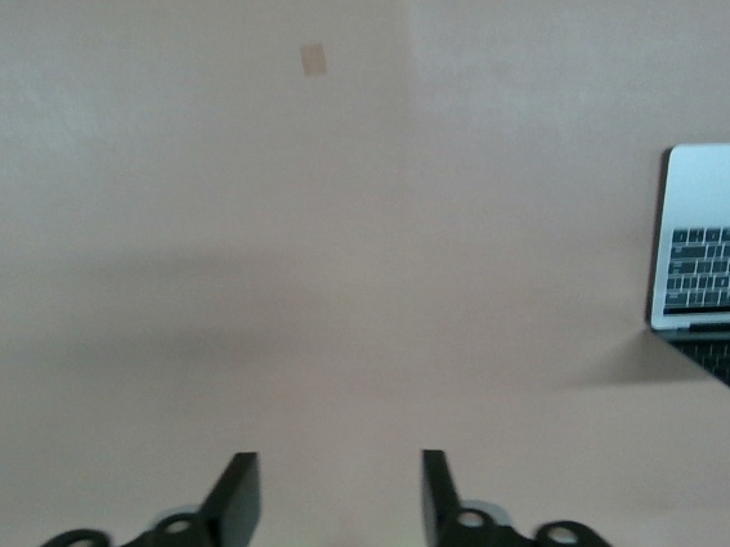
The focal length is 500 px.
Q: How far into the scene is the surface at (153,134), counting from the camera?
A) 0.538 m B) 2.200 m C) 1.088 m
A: A)
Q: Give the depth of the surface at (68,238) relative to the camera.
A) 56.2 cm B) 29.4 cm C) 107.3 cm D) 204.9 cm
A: A)
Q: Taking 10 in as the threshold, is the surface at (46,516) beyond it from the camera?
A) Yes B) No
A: A)
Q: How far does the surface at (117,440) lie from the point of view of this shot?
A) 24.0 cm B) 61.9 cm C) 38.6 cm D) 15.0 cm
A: B)
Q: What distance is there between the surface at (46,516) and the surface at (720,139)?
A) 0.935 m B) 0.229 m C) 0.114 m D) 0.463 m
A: A)
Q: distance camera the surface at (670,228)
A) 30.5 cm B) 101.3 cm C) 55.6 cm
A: C)
